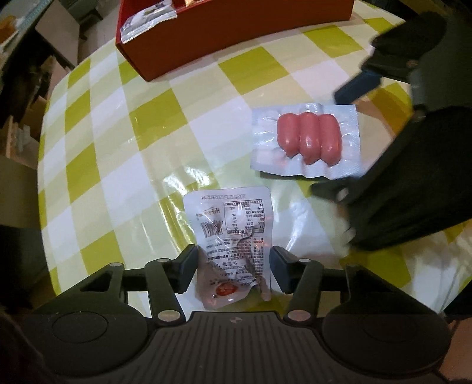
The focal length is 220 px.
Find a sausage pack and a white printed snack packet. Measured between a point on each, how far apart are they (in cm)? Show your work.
Sausage pack: at (308, 137), depth ≈ 14.9 cm
White printed snack packet: at (233, 236), depth ≈ 14.5 cm
Gap across the image ≈ 8.8 cm
Depth gap = 14.9 - 14.5 = 0.4 cm
Straight-line distance = sqrt(gap across the image^2 + depth gap^2) = sqrt(8.8^2 + 0.4^2) = 8.8 cm
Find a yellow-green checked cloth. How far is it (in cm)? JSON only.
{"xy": [124, 154], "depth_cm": 19.7}
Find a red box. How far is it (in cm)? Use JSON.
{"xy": [206, 44], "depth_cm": 19.4}
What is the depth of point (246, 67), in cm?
19.5
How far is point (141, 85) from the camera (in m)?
0.215
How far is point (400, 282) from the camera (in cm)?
13.3
